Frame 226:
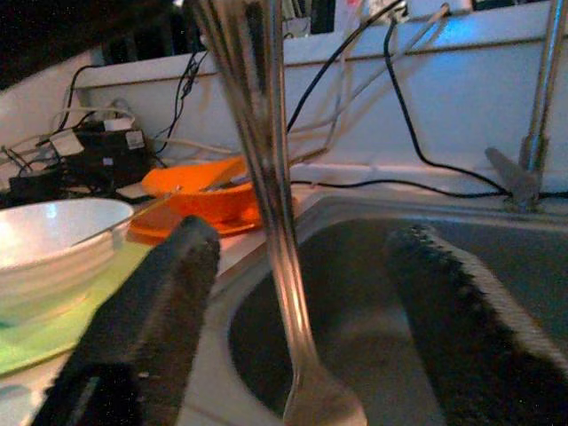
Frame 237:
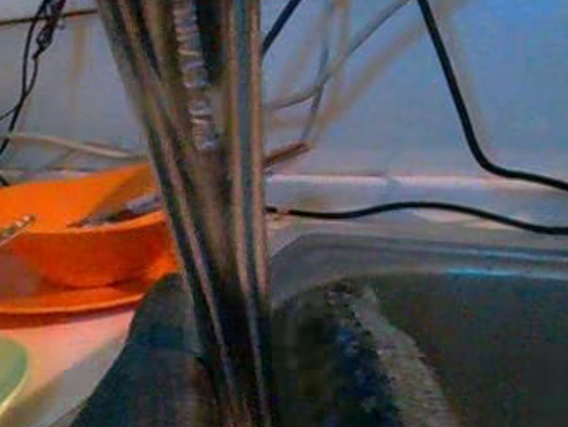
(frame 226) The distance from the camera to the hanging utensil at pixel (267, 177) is 9.1 centimeters.
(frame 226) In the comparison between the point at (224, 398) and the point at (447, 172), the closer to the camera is the point at (224, 398).
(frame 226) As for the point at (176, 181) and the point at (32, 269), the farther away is the point at (176, 181).
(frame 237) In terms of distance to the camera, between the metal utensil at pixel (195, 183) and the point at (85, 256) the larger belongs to the point at (85, 256).
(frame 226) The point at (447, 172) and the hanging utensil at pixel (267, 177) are 48.1 centimeters apart.
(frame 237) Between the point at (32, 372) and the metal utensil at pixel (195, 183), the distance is 30.3 centimeters.
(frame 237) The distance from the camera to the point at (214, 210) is 7.5 centimeters.
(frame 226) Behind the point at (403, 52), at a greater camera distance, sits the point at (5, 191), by 9.8 centimeters.
